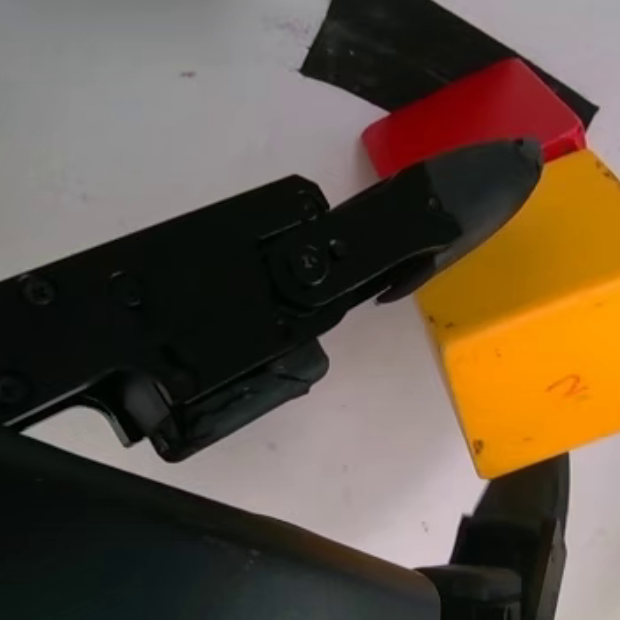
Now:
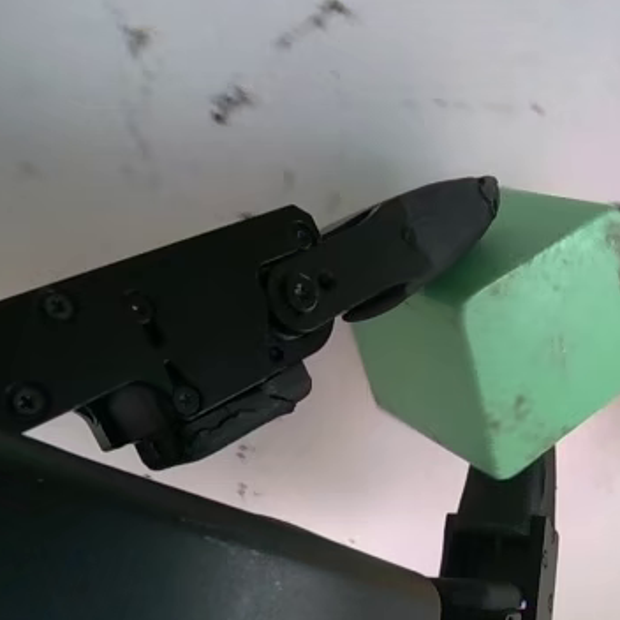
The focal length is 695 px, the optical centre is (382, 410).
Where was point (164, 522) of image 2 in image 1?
on the gripper
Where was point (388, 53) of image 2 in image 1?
out of view
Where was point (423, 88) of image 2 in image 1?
out of view
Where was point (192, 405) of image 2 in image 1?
on the gripper
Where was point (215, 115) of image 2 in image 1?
out of view
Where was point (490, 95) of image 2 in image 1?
out of view
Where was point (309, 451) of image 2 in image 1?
out of view
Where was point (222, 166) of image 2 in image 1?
out of view
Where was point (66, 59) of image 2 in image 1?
out of view
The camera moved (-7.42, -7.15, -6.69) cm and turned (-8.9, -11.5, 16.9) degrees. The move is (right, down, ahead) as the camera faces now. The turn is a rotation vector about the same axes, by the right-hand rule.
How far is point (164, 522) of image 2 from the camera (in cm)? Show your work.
In image 1: it moves with the camera, so can't triangulate
Depth: about 6.2 cm
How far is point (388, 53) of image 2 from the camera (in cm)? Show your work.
In image 1: out of view, so can't triangulate
Depth: about 15.9 cm
